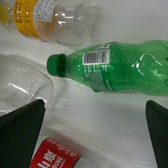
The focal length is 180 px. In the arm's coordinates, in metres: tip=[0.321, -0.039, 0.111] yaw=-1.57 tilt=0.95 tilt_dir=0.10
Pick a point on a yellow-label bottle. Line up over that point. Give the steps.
Yellow-label bottle: at (39, 15)
Where the gripper would land: (107, 100)
Gap right in the picture ≈ -0.071 m
Gap up in the picture ≈ 0.098 m
Picture right, in the arm's axes = (cos(yaw), sin(yaw)) = (cos(-1.57), sin(-1.57)) = (0.001, -1.000)
Picture up, in the arm's axes = (-sin(yaw), cos(yaw)) = (1.000, 0.001)
Move = gap right × picture right + gap up × picture up = -0.071 × (0.001, -1.000) + 0.098 × (1.000, 0.001) = (0.098, 0.071) m
Target = tip + move = (0.321, -0.039) + (0.098, 0.071) = (0.419, 0.032) m
Length of the move = √(0.098² + 0.071²) = 0.121 m
Lined up already (within 0.02 m)? 0.121 ≥ 0.02, so no
